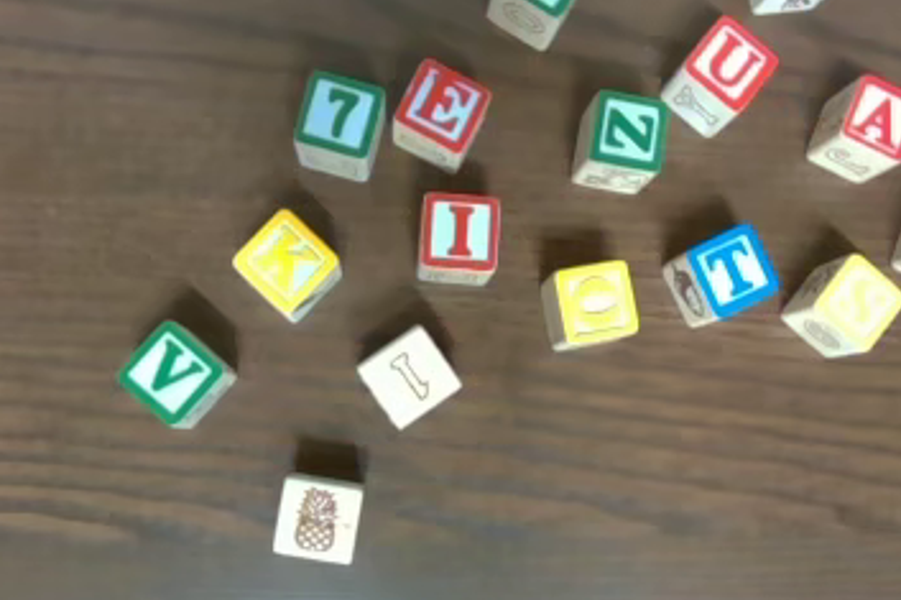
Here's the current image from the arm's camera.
Verify: width of the block @ [343, 108] > 5 cm?
Answer: No
Range to the cube @ [871, 121]?
Answer: 33.8 cm
